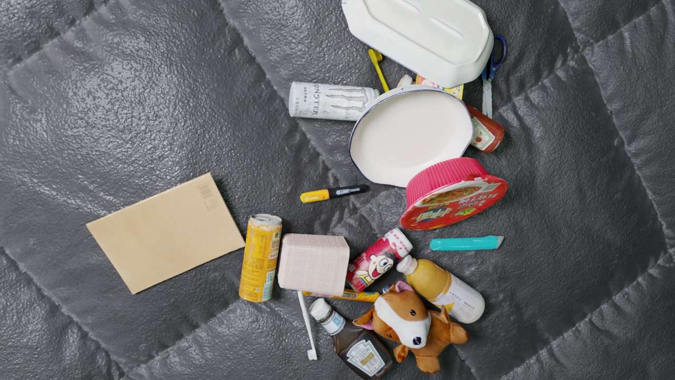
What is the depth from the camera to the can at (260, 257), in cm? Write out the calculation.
Opposite edges: (266, 214), (255, 302)
True size across the view ≈ 15.4 cm
Apparent size = √((266 − 255)² + (302 − 214)²) = 89 px
Focal length ≈ 480 px
Distance = focal length × true size ÷ apparent size = 480 × 15.4 ÷ 89 = 83.1 cm
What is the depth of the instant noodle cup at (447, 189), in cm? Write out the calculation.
Opposite edges: (399, 223), (506, 181)
True size across the view ≈ 19.9 cm
Apparent size = √((506 − 399)² + (223 − 181)²) = 115 px
Distance = focal length × true size ÷ apparent size = 480 × 19.9 ÷ 115 = 83.1 cm
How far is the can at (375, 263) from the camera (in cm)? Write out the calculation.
Opposite edges: (347, 284), (406, 236)
True size across the view ≈ 13.8 cm
Apparent size = √((406 − 347)² + (284 − 236)²) = 76 px
Distance = focal length × true size ÷ apparent size = 480 × 13.8 ÷ 76 = 87.2 cm
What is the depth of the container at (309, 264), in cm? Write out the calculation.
Opposite edges: (279, 264), (348, 263)
True size across the view ≈ 12.2 cm
Apparent size = √((348 − 279)² + (264 − 263)²) = 69 px
Distance = focal length × true size ÷ apparent size = 480 × 12.2 ÷ 69 = 84.9 cm
